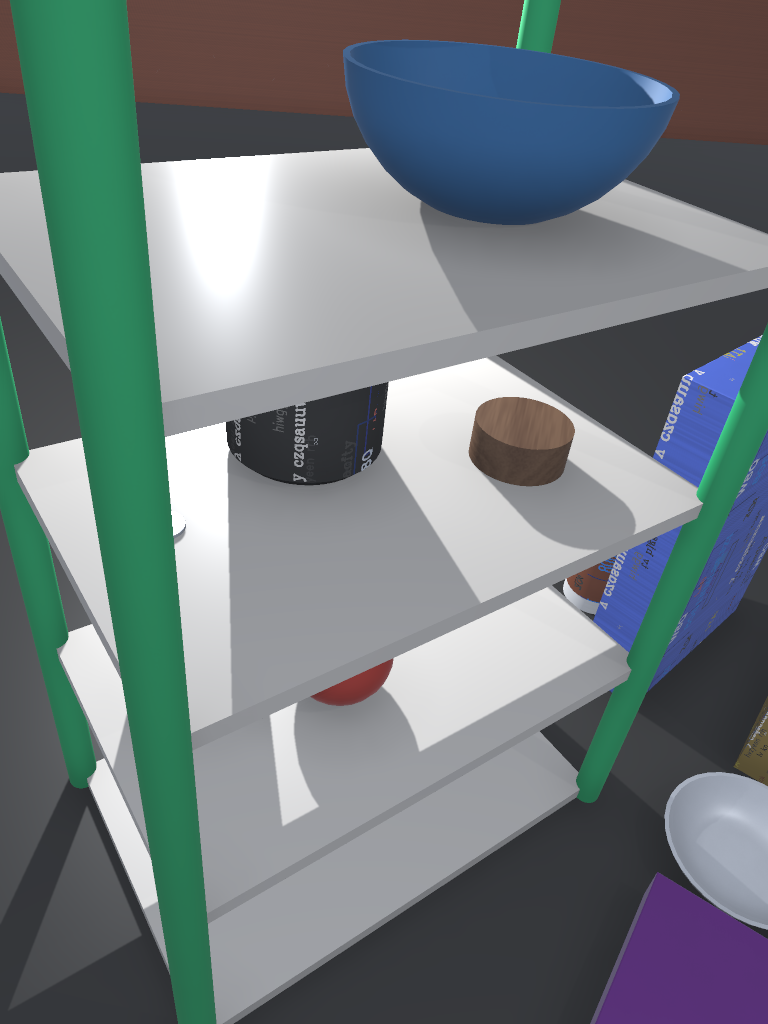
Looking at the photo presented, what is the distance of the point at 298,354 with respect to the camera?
0.227 metres

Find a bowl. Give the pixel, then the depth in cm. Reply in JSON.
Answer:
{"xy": [502, 137], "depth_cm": 28.4}

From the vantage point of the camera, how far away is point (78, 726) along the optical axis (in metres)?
0.528

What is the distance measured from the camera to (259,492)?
1.304 ft

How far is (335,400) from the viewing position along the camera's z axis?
37.2cm

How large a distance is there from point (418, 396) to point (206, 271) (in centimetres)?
23.7

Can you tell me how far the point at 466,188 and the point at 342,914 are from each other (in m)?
0.434

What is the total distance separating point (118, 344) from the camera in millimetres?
173

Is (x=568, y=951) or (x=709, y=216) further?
(x=568, y=951)

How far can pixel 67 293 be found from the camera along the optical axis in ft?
0.547

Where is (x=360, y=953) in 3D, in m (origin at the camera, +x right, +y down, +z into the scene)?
(-0.015, 0.277, 0.496)

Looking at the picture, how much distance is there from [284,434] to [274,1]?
7.391ft

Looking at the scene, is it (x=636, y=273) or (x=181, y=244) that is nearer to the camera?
(x=181, y=244)

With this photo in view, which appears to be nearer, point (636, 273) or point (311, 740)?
point (636, 273)

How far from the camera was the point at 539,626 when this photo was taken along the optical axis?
1.749 feet

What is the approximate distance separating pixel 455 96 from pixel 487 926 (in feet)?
1.584

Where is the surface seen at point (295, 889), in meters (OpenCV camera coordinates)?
(-0.058, 0.246, 0.513)

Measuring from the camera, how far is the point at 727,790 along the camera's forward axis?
597mm
